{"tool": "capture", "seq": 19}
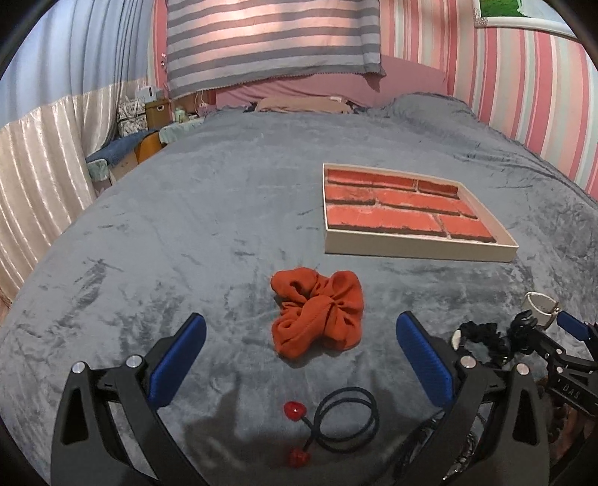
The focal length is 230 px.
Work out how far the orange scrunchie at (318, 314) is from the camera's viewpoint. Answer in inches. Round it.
6
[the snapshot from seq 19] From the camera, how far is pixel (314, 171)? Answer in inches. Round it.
19
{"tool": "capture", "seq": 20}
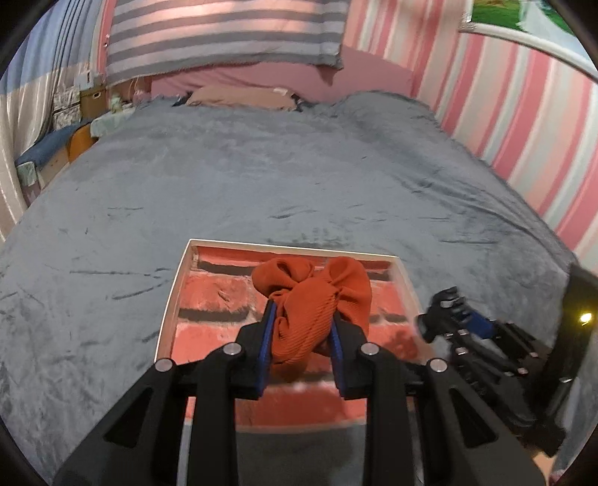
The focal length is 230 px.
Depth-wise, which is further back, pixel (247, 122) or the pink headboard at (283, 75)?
pink headboard at (283, 75)
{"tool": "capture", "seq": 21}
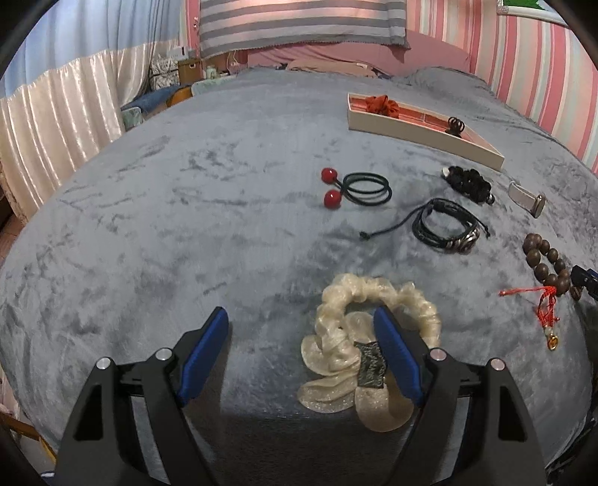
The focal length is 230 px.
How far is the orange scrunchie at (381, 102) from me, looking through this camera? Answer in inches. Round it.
16
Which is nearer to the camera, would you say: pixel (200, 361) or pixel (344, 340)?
pixel (200, 361)
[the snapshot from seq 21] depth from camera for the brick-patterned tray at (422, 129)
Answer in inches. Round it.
12
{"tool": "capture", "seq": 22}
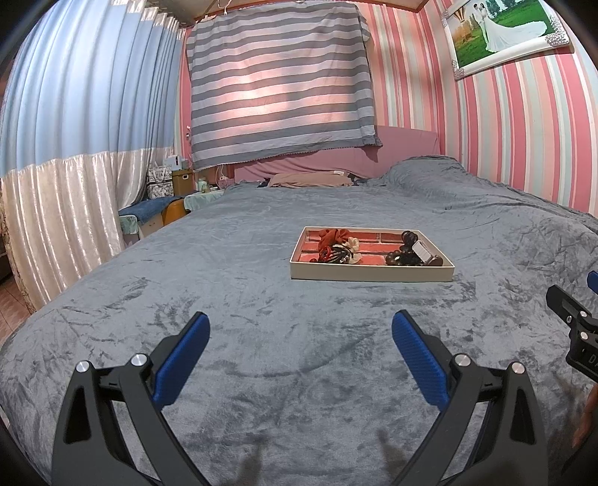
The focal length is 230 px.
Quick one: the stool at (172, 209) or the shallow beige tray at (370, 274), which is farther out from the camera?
stool
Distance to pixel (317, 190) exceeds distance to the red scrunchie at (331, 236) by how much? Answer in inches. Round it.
39
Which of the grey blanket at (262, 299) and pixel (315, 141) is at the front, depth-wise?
grey blanket at (262, 299)
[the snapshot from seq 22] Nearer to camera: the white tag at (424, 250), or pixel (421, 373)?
pixel (421, 373)
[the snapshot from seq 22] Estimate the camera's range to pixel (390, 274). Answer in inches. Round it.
16
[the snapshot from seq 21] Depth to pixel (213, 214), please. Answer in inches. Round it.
7
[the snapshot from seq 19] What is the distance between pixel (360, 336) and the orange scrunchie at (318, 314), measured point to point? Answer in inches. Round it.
2
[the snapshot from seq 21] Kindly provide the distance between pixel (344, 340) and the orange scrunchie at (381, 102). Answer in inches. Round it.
19
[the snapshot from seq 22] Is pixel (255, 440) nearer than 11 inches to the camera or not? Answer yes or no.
yes
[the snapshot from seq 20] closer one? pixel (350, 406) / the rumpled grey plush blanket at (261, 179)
pixel (350, 406)
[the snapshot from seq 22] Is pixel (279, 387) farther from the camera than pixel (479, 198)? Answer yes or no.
no
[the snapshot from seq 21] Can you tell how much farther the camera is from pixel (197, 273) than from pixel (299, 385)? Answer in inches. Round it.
2
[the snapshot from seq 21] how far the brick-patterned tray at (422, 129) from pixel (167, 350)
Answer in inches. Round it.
17
